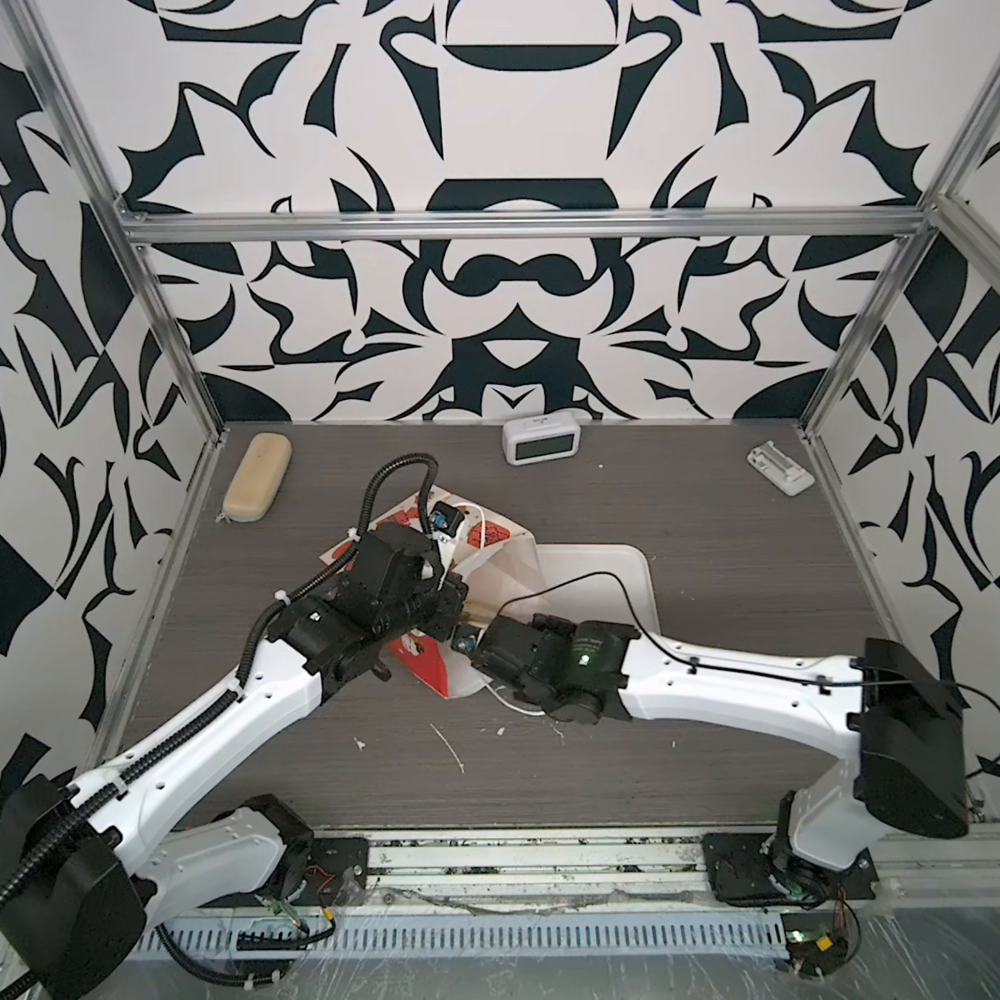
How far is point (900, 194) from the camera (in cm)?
94.3
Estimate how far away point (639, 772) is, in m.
0.82
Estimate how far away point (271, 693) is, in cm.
49.9
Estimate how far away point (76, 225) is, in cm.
88.9
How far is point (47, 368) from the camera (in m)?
0.82
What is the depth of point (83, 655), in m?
0.91
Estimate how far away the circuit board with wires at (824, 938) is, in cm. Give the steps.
Actual size ≈ 9.4 cm
Endpoints: (784, 954), (863, 921)
Size in the image = √((863 − 784)² + (954 − 921)²) = 86 px
Focal length ≈ 630 px
Depth = focal length × actual size / size in the image = 630 × 9.4 / 86 = 68.9 cm
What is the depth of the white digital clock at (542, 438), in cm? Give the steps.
Actual size ≈ 15.2 cm
Endpoints: (501, 444), (584, 432)
Size in the image = √((584 − 501)² + (444 − 432)²) = 84 px
Depth = focal length × actual size / size in the image = 630 × 15.2 / 84 = 114.0 cm
